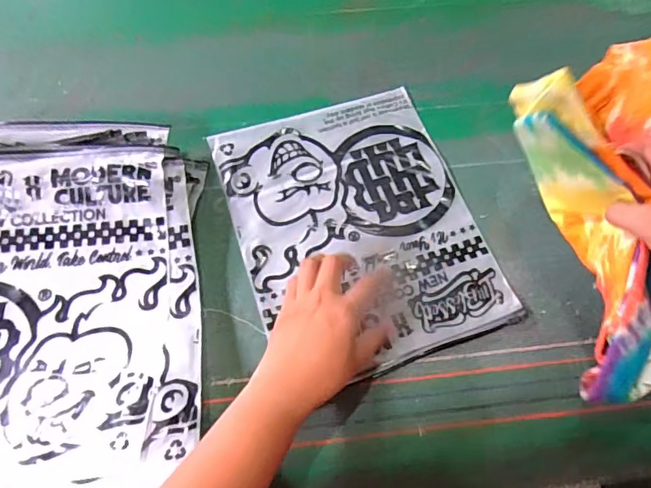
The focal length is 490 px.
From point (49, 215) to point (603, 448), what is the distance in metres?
0.579

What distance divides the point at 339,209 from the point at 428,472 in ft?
0.909

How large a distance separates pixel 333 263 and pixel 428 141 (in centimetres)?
22.5

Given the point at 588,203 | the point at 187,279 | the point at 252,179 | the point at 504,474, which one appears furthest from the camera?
the point at 252,179

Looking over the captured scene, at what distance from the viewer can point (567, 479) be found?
0.428 m

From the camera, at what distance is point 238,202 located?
55.5 centimetres

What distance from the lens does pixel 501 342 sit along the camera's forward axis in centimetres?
47.2

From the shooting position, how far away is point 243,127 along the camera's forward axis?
608 millimetres

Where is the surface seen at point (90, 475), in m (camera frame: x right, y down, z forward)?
(-0.182, 0.181, 0.399)

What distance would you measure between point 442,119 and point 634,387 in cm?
36.5

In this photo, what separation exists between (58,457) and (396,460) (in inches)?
10.97

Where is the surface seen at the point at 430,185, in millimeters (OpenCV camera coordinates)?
(119, -67, 550)

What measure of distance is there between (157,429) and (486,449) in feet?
0.943

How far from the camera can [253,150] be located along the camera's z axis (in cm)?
57.9

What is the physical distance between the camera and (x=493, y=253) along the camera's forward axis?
51.6 centimetres

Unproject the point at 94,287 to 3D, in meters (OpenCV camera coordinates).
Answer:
(-0.226, 0.043, 0.502)

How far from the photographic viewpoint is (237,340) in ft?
1.604

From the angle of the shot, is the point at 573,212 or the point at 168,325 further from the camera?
the point at 168,325

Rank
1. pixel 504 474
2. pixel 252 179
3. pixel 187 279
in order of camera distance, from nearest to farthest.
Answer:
1. pixel 504 474
2. pixel 187 279
3. pixel 252 179

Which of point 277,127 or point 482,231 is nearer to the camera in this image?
point 482,231

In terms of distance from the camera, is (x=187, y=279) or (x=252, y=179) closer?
(x=187, y=279)

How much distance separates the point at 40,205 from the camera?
0.518 metres

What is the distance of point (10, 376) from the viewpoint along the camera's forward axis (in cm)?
46.3
